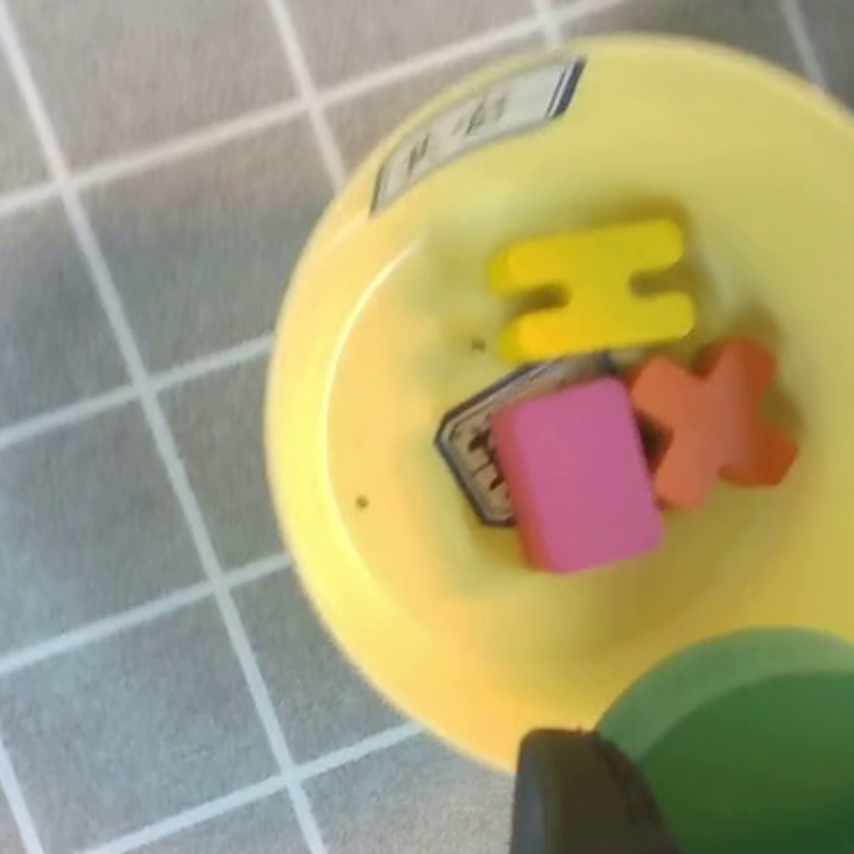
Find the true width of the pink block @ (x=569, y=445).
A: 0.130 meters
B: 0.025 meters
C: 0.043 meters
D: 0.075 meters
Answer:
B
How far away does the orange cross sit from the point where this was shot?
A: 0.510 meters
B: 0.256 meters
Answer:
B
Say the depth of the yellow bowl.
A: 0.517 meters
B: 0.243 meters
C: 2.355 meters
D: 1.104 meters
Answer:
B
